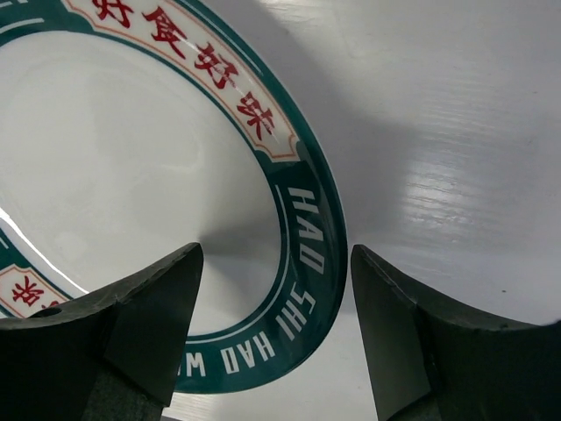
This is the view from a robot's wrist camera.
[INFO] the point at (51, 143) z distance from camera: 14.8 centimeters.
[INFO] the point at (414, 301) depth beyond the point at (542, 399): 4.3 centimeters.
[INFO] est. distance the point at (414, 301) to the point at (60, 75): 14.9 centimeters.
